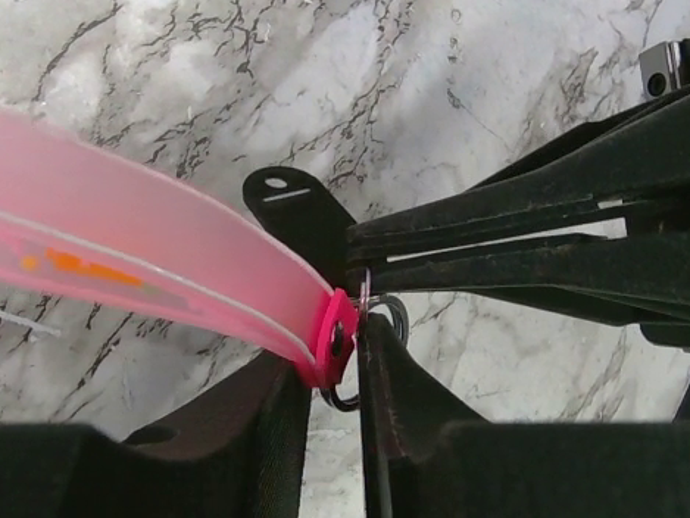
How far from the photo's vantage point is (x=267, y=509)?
7.2 cm

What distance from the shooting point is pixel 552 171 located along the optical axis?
102 millimetres

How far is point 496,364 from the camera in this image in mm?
255

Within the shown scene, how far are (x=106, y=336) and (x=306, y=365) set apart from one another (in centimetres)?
8.3

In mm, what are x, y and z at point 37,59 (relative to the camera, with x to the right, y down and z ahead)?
(-82, -53, 155)

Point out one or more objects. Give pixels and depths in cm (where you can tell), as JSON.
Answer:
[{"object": "key", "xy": [289, 196], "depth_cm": 15.1}, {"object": "keyring", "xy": [111, 240]}]

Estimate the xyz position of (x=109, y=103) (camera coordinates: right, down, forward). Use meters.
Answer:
(-0.067, -0.044, 0.165)

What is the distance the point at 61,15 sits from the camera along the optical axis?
15.8 cm

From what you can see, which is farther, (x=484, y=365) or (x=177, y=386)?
(x=484, y=365)

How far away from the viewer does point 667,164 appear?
3.66 inches

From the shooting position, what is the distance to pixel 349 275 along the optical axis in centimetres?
12.4

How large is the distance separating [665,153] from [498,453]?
3.18 inches

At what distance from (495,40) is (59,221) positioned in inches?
8.54

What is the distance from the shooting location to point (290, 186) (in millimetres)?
155

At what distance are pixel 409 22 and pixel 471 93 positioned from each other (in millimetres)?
41

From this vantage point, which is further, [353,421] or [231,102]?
[353,421]

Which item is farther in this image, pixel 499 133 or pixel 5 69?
pixel 499 133

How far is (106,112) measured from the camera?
0.17 m
